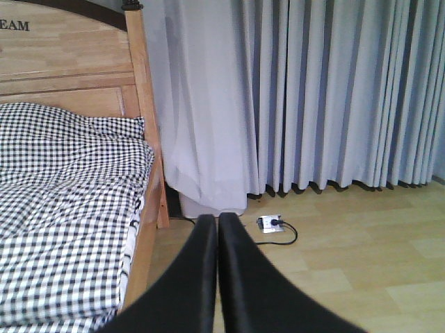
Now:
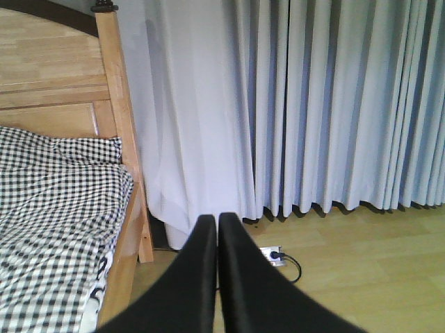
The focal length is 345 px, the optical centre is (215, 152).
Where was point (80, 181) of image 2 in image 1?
[112, 150]
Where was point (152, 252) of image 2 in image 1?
[168, 219]
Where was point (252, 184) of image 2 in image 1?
[256, 163]
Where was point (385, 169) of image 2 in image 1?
[374, 150]
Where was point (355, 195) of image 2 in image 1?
[348, 174]
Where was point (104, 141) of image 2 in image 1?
[130, 120]
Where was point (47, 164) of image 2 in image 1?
[84, 136]
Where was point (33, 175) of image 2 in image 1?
[74, 144]
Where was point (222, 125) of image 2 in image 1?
[229, 108]
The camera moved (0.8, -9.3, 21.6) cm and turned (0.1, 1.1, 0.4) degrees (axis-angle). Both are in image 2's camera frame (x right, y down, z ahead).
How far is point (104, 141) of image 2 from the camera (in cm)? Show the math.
Match in image 1: (130, 120)
Lens distortion: small
Without the rotation = (130, 120) rotated by (-0.1, -1.1, -0.4) degrees = (123, 121)
Parallax in y = 121 − 141 = -20 px
Pixels from centre = 121 − 152 = -31 px
Depth = (focal length × move down − pixels from centre × move ahead) / parallax = (345 × (-9.3) − (-31) × 21.6) / (-20) = (-3208.5 − (-669.6)) / (-20) = -2538.9 / (-20) = 126.9 cm
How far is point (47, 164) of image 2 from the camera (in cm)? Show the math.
Match in image 1: (84, 136)
Lens distortion: small
Without the rotation = (84, 136) rotated by (-0.1, -1.1, -0.4) degrees = (76, 137)
Parallax in x = 76 − 47 = 29 px
Pixels from centre = 76 − 215 = -139 px
Depth = (focal length × move right − pixels from centre × move ahead) / parallax = (345 × 0.8 − (-139) × 21.6) / 29 = (276 − (-3002.4)) / 29 = 3278.4 / 29 = 113.0 cm
